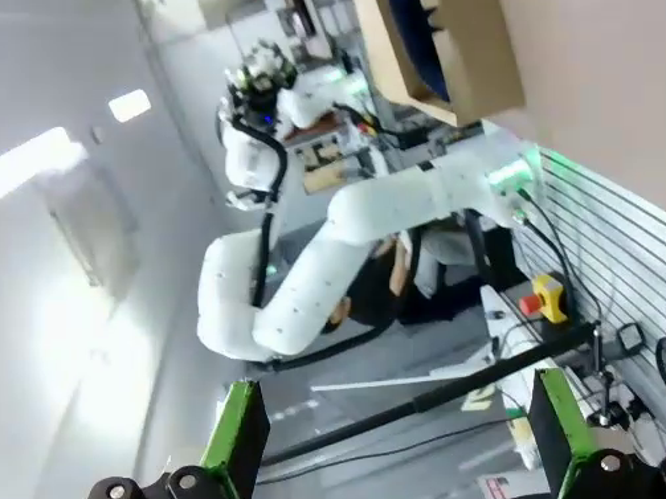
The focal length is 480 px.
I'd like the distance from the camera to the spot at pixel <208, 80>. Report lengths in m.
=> 5.717 meters.
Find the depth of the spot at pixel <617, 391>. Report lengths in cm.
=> 72.2 centimeters.
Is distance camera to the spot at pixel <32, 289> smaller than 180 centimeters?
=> No.
